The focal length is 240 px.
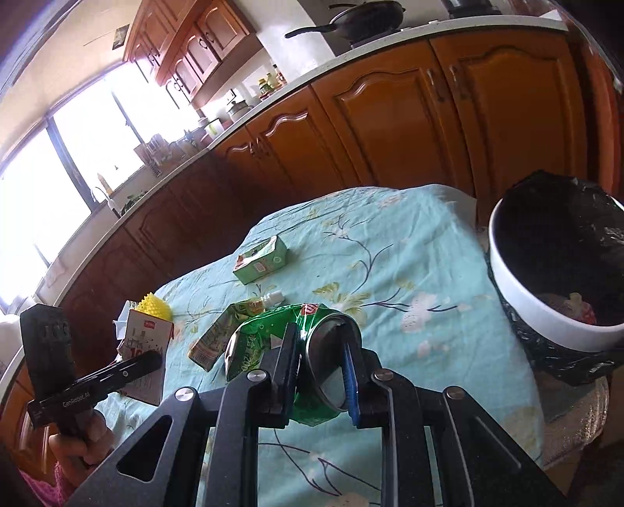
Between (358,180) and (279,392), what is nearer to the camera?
(279,392)

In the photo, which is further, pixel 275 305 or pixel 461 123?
pixel 461 123

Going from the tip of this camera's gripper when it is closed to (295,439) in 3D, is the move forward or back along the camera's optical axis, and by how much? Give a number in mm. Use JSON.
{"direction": "forward", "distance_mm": 31}

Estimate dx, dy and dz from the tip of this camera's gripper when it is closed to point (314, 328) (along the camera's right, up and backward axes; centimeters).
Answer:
(-0.2, 1.0, 2.5)

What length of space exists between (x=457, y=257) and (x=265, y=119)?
3.469 ft

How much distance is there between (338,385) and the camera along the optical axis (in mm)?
101

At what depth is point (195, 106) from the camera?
1.658 meters

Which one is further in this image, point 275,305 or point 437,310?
point 275,305

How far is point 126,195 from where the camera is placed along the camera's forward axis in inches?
50.11

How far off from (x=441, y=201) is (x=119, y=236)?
4.825 feet

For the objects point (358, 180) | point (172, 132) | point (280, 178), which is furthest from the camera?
point (172, 132)

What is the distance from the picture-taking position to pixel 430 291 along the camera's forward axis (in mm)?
207

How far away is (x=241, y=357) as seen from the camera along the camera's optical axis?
4.98 inches

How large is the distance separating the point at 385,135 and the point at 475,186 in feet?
1.211

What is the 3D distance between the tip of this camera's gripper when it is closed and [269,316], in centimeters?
3.1

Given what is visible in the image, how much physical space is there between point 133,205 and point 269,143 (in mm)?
950

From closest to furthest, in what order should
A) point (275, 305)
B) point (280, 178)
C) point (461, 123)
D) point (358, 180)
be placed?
point (275, 305), point (461, 123), point (358, 180), point (280, 178)

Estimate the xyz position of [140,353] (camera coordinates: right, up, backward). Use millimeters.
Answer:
(-158, -76, -162)

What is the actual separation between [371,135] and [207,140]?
1421 mm

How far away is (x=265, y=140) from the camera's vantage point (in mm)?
1043

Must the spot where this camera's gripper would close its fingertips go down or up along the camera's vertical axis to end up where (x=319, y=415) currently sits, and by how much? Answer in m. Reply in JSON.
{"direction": "down", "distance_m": 0.035}

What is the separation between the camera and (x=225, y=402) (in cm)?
6.2

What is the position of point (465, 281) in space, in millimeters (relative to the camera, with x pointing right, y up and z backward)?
(136, -13, -190)

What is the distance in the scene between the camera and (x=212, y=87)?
1.405 metres

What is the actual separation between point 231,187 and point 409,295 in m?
1.548

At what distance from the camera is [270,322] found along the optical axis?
0.134 metres

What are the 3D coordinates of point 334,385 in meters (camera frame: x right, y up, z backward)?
(0.008, -0.054, -0.100)
